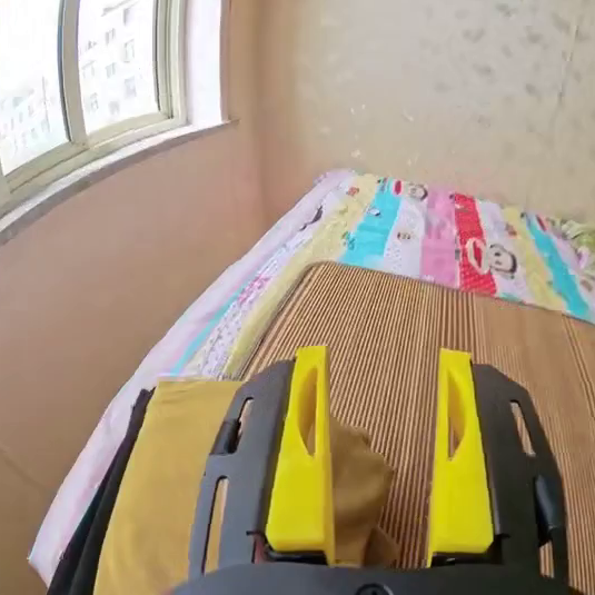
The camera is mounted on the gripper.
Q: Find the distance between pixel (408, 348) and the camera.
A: 58.4cm
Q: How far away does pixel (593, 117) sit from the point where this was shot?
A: 79.3cm
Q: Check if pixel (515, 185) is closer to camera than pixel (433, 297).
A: no
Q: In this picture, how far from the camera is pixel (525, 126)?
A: 97.5cm
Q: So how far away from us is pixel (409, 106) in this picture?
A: 116.9cm
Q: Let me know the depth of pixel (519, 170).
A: 107.7cm
